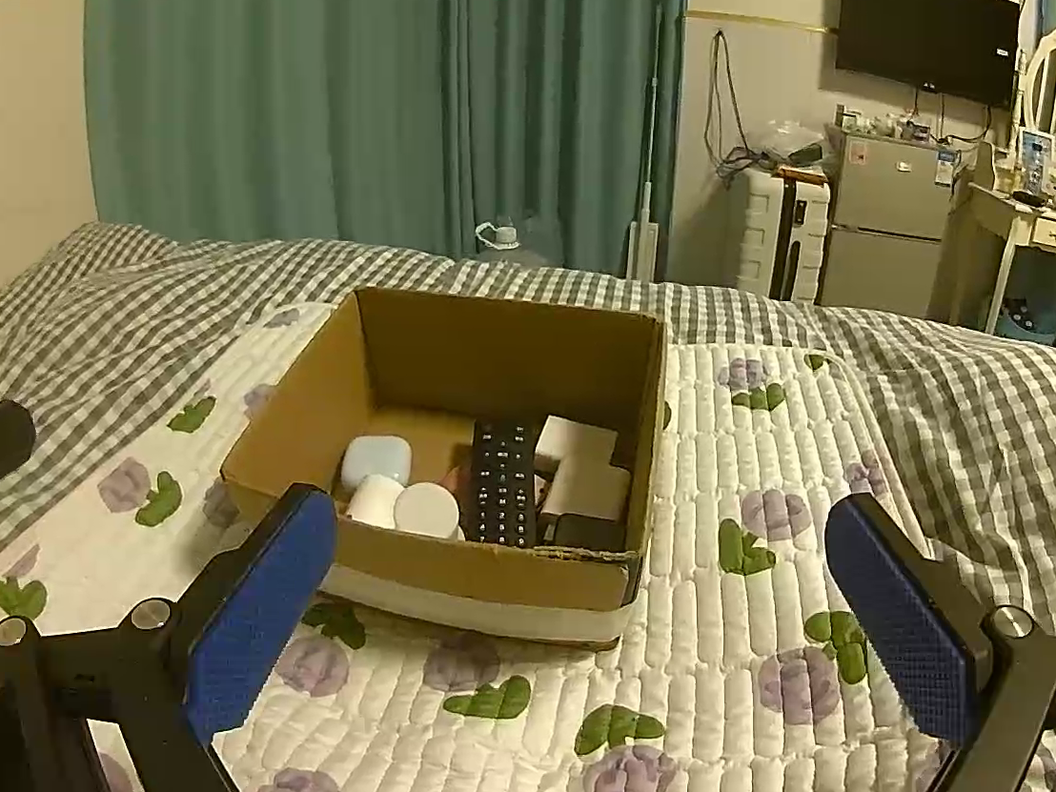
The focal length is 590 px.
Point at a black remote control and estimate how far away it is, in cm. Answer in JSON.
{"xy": [501, 478], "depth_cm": 36.2}
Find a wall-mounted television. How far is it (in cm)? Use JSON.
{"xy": [909, 27], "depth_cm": 165.6}
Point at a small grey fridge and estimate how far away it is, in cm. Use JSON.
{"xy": [888, 207], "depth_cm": 163.4}
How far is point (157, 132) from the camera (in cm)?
90.7
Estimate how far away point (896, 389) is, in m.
0.415
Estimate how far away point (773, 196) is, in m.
1.669
